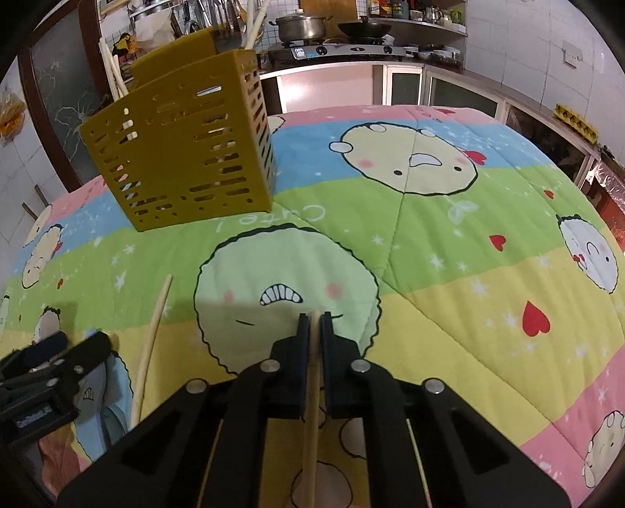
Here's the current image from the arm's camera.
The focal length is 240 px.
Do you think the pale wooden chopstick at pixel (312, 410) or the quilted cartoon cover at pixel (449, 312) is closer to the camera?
the pale wooden chopstick
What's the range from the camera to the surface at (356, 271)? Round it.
15 centimetres
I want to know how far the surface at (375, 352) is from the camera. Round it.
12 centimetres
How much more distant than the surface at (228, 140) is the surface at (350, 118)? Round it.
13 centimetres
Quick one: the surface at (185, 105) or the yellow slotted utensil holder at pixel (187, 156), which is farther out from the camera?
the yellow slotted utensil holder at pixel (187, 156)
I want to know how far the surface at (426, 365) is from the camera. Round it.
11 centimetres
